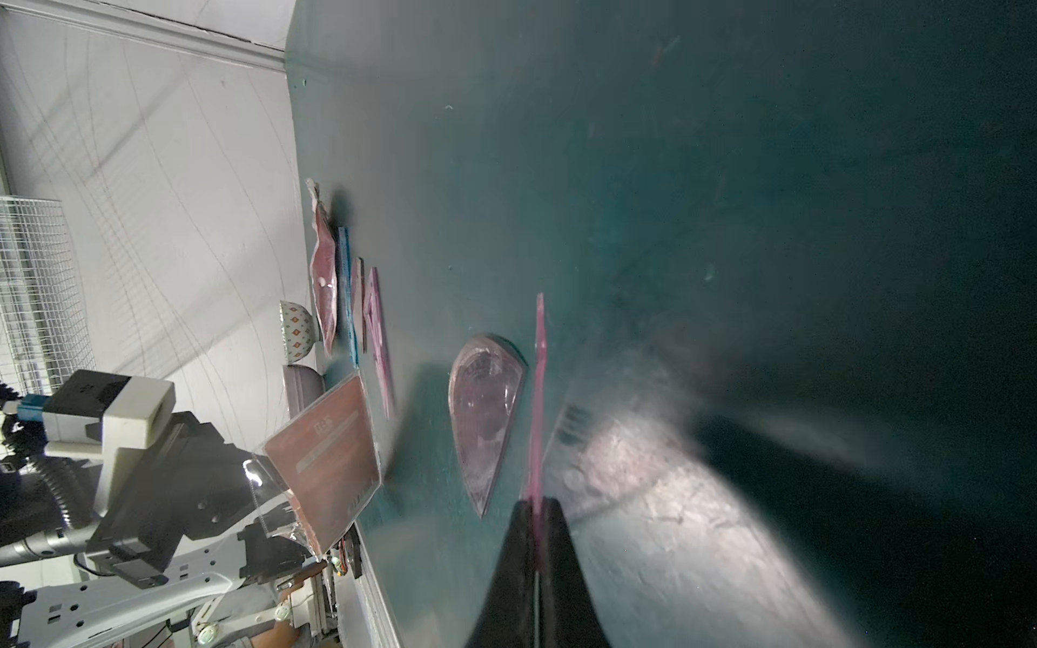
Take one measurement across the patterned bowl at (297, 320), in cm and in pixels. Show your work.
True size ≈ 10.1 cm
Edges: (295, 303), (300, 358)
Size in the image = √((300 − 295)² + (358 − 303)²) = 55 px
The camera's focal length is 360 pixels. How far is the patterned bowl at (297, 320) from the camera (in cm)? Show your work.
Distance = focal length × true size ÷ size in the image = 360 × 10.1 ÷ 55 = 66.1 cm
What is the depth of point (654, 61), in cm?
10.1
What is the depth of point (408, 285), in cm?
27.2
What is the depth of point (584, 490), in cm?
13.8
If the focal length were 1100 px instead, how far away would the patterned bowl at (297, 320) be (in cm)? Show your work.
Distance = focal length × true size ÷ size in the image = 1100 × 10.1 ÷ 55 = 202.0 cm
